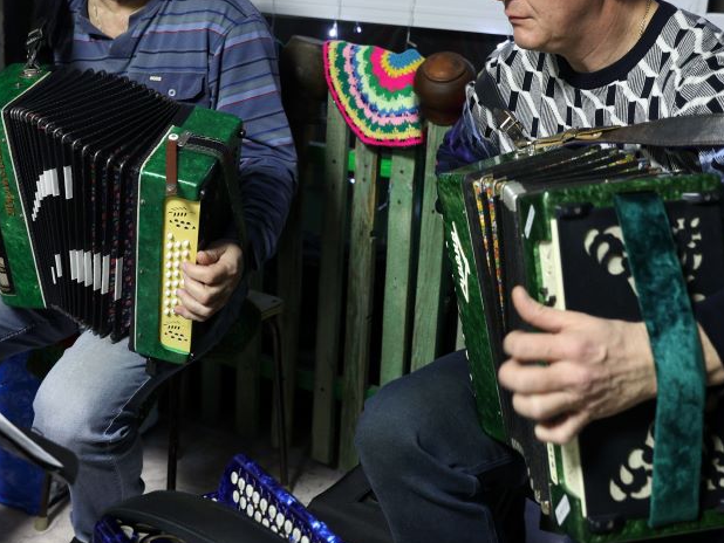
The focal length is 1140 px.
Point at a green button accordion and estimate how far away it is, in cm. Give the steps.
Pixel: (605, 275)
Edges: (535, 149), (676, 534)
Span in pixels = sqrt((676 - 535)^2 + (534 - 149)^2) = 410 px
Real span: about 51.1 cm
Distance = focal length * real span / span in pixels = 1140 * 51.1 / 410 = 142.1 cm
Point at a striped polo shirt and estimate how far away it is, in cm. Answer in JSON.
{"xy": [206, 74], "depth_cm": 223.2}
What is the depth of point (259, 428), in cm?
274.6
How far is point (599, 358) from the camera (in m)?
1.381
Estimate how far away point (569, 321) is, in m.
1.389
